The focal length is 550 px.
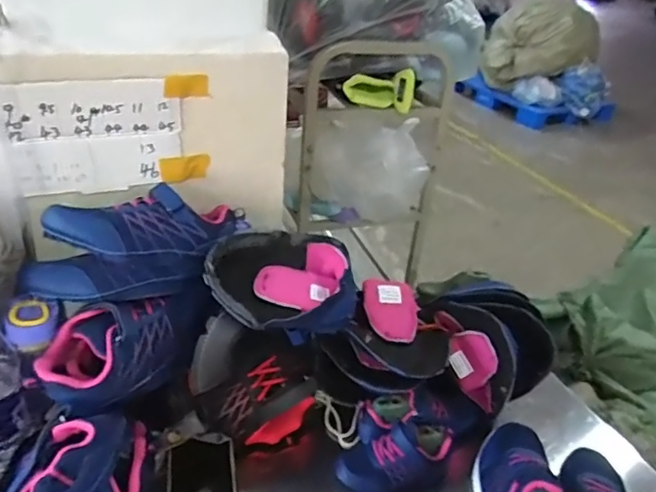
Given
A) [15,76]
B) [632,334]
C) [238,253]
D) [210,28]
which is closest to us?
[15,76]

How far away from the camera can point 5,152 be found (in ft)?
1.953

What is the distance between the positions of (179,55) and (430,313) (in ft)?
1.606

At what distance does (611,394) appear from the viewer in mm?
1313

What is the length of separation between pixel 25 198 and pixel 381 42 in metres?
0.657

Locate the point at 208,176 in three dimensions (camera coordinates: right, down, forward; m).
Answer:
(-0.160, -0.093, 0.741)

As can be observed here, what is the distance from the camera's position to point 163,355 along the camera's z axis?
2.119 ft

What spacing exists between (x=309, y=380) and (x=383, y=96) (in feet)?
1.977

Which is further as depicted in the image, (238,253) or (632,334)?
(632,334)

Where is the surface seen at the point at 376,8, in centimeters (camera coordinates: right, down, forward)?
(8.3, -39.9, 91.8)

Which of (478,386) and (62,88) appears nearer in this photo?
(62,88)

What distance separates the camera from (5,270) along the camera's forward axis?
0.610m

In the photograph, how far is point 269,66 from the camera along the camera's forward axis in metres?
0.693

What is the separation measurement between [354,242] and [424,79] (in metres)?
0.586

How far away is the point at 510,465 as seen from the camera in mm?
647

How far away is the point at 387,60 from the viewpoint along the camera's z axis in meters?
1.036

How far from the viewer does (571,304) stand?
1.437 metres

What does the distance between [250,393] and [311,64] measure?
0.581 m

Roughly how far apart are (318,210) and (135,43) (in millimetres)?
569

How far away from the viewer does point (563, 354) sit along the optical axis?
1414mm

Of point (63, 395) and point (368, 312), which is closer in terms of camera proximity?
point (63, 395)

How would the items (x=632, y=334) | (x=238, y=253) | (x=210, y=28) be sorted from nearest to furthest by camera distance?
1. (x=210, y=28)
2. (x=238, y=253)
3. (x=632, y=334)

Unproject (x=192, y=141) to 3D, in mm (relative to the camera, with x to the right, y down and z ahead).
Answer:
(-173, -133, 704)
